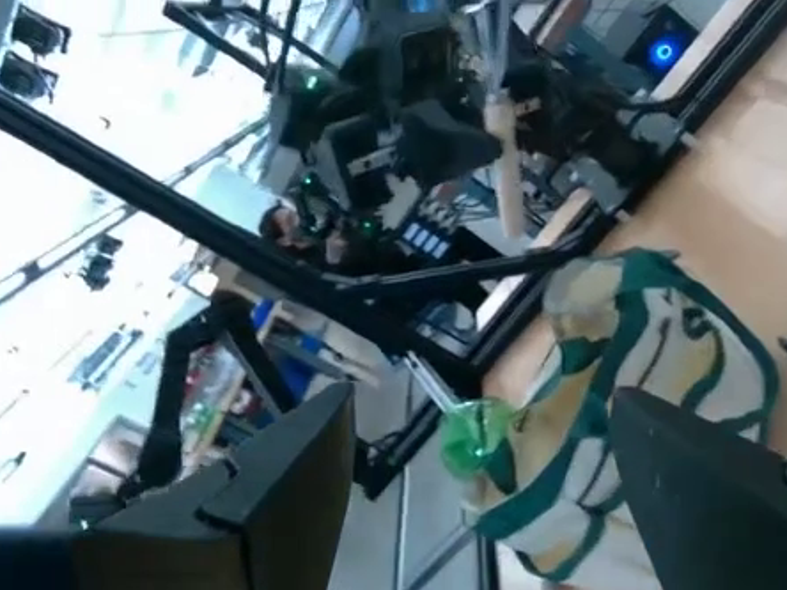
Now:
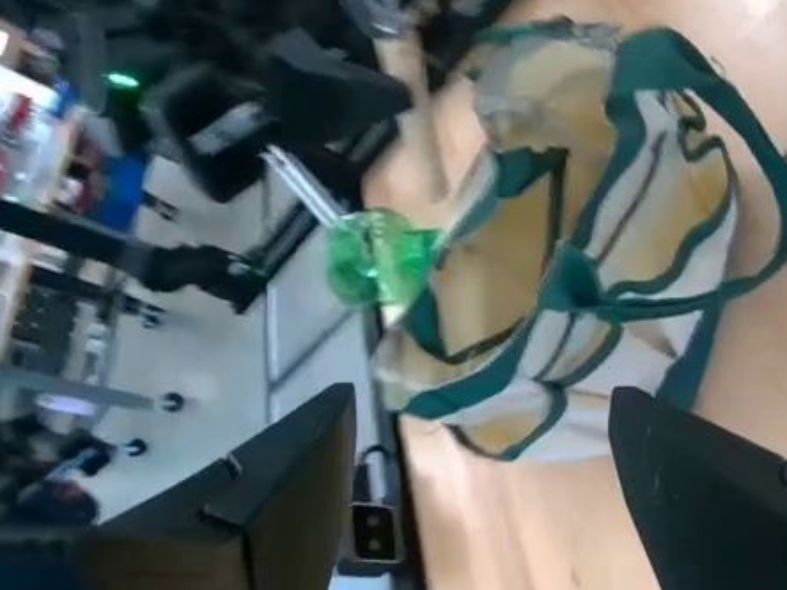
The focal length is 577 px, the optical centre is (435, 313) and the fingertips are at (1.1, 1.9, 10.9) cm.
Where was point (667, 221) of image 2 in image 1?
[674, 382]
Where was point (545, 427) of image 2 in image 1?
[588, 547]
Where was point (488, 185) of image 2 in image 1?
[555, 366]
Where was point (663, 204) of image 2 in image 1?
[671, 369]
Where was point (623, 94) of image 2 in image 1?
[628, 291]
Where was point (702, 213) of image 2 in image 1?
[700, 374]
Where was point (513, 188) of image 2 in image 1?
[572, 367]
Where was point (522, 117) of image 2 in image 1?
[583, 317]
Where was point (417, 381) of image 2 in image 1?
[488, 504]
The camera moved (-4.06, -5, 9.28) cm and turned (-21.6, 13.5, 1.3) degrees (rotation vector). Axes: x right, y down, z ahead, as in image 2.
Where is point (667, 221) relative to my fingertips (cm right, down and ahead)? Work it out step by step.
Same point in image 1: (674, 382)
Lens distortion: small
Without the rotation = (674, 382) rotated by (21.6, -13.5, -1.3) degrees = (528, 159)
Parallax in x = 528 - 667 = -139 px
Pixels from centre = 528 - 435 = 93 px
Depth = (focal length × move right - pixels from centre × move ahead) / parallax = (577 × (-4.06) - 93 × 9.28) / (-139) = (-2342.62 - 863.04) / (-139) = -3205.66 / (-139) = 23.1 cm
Right of the camera = (x - centre x) × depth / focal length = (667 - 435) × 23.1 / 577 = 9.3 cm
Down from the camera = (y - centre y) × depth / focal length = (221 - 313) × 23.1 / 577 = -3.7 cm
From the fingertips = (right, down, depth) - fingertips = (9.3, -3.7, 23.1) - (1.1, 1.9, 10.9) = (8.2, -5.6, 12.2) cm
Between the fingers? no
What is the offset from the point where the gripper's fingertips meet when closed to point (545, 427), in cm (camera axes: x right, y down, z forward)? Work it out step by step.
Same point in image 1: (588, 547)
Lens distortion: small
Without the rotation = (588, 547) rotated by (21.6, -13.5, -1.3) degrees = (444, 312)
Parallax in y = 312 - 427 = -115 px
Pixels from centre = 312 - 313 = -1 px
Depth = (focal length × move down - pixels from centre × move ahead) / parallax = (577 × (-5) - (-1) × 9.28) / (-115) = (-2885 - (-9.28)) / (-115) = -2875.72 / (-115) = 25.0 cm
Right of the camera = (x - centre x) × depth / focal length = (545 - 435) × 25.0 / 577 = 4.8 cm
Down from the camera = (y - centre y) × depth / focal length = (427 - 313) × 25.0 / 577 = 4.9 cm
From the fingertips = (right, down, depth) - fingertips = (4.8, 4.9, 25.0) - (1.1, 1.9, 10.9) = (3.7, 3.0, 14.1) cm
Between the fingers? no
